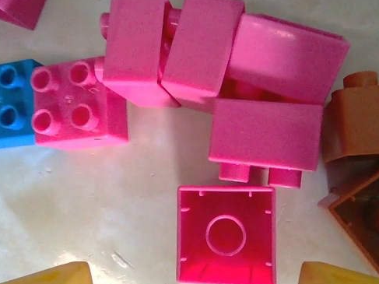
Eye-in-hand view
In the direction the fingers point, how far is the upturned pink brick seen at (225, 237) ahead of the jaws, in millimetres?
11 mm more.
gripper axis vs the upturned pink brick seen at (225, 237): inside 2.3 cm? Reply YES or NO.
YES
